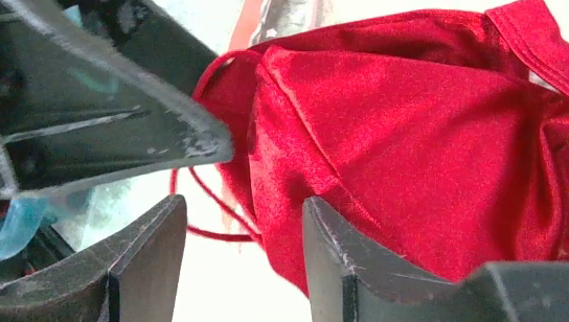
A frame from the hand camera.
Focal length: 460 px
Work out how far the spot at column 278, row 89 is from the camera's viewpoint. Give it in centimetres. 16.9 centimetres
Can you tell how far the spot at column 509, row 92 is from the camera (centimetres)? 17.4 centimetres
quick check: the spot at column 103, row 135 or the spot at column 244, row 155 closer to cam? The spot at column 103, row 135
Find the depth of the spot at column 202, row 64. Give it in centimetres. 22.2 centimetres
